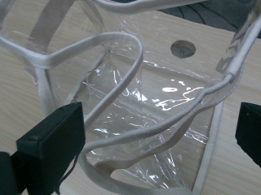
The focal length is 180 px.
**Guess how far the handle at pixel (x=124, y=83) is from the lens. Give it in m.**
Roughly 0.323 m.

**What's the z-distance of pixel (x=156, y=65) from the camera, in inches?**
It's roughly 13.4 in from the lens.

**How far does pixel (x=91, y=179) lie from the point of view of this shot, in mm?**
About 238 mm from the camera.

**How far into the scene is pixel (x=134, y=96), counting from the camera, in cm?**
That's 31.4 cm.

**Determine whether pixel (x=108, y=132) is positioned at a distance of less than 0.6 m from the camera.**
yep

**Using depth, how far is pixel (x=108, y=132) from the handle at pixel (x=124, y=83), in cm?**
About 9.3 cm apart.

